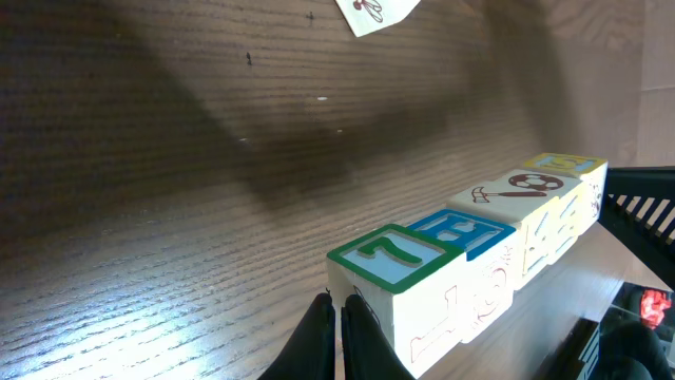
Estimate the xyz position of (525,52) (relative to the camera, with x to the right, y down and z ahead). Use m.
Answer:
(0.166, -0.124, 0.304)

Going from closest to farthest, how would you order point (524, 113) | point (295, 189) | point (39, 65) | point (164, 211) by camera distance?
1. point (39, 65)
2. point (164, 211)
3. point (295, 189)
4. point (524, 113)

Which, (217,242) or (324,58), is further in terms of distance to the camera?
(324,58)

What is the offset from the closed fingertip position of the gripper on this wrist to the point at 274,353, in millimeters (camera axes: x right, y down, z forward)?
(-28, 39, 59)

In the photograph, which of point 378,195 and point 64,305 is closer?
point 64,305

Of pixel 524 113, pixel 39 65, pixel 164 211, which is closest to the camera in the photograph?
pixel 39 65

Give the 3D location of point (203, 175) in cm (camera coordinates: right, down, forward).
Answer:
(-5.1, -0.6, 12.6)

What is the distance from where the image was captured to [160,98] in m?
0.12

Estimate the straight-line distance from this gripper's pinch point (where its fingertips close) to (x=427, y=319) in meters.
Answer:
0.03

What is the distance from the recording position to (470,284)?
3.96 inches

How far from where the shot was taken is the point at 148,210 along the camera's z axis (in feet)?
0.38

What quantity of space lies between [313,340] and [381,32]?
0.535 ft

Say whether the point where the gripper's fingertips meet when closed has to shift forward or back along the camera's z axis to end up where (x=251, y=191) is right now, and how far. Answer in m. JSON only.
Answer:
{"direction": "forward", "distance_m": 0.045}

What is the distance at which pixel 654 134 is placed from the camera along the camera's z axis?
2.272ft

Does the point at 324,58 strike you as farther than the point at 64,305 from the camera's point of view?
Yes

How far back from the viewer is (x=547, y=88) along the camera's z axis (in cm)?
34.6

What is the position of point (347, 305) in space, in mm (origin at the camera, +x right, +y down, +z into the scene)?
(2, 28, 85)

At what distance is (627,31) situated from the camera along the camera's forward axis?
56.2cm

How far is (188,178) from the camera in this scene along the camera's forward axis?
123 mm

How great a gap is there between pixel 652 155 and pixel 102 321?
3.094ft

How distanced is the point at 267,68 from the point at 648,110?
86.7 centimetres

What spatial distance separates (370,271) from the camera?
91 mm

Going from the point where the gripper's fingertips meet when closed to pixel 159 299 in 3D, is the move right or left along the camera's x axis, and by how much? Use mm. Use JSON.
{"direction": "left", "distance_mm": 62}

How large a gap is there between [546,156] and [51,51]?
0.688ft

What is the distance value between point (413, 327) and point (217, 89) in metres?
0.10

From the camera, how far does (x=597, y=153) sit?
50.0 cm

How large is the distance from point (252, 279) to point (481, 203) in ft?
0.32
